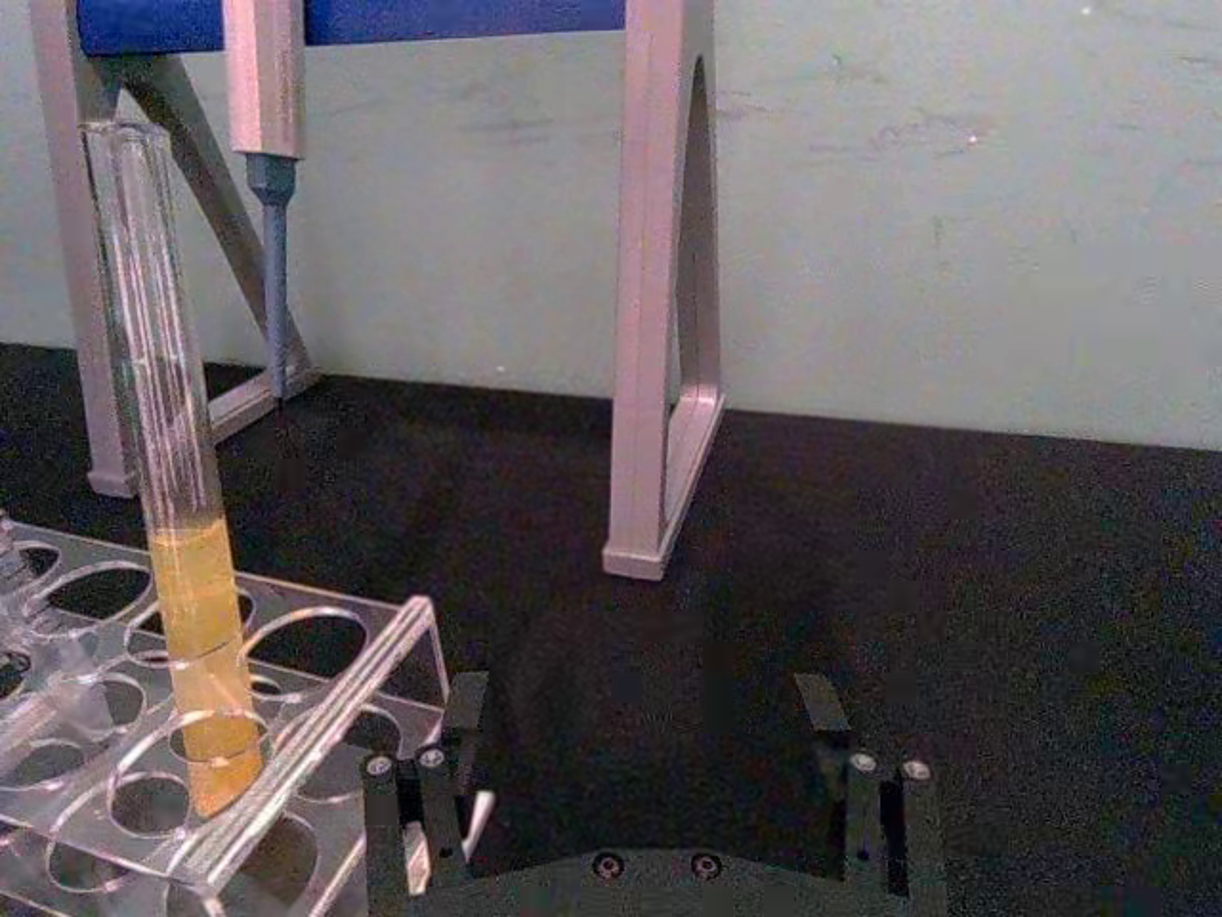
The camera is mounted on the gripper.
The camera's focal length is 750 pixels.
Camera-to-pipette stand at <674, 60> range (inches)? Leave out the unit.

10.2

